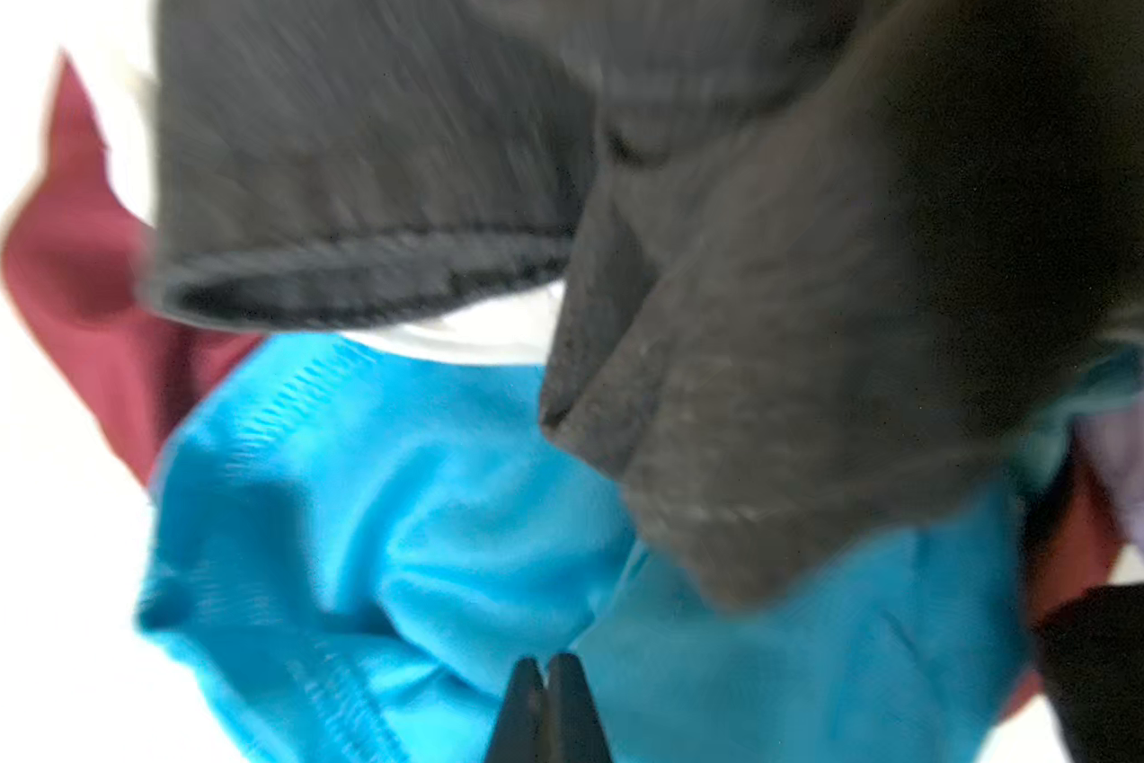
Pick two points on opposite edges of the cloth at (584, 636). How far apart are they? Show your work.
True size ≈ 17.0 cm
Edges: (140, 595), (1013, 677)
Apparent size = sqrt((1013 - 140)^2 + (677 - 595)^2) = 877 px
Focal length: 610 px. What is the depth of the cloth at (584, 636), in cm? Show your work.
Depth = focal length * true size / apparent size = 610 * 17.0 / 877 = 11.8 cm
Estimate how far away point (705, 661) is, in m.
0.10
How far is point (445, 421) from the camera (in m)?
0.12
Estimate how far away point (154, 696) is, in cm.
17.5
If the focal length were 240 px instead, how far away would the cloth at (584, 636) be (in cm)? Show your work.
Depth = focal length * true size / apparent size = 240 * 17.0 / 877 = 4.7 cm
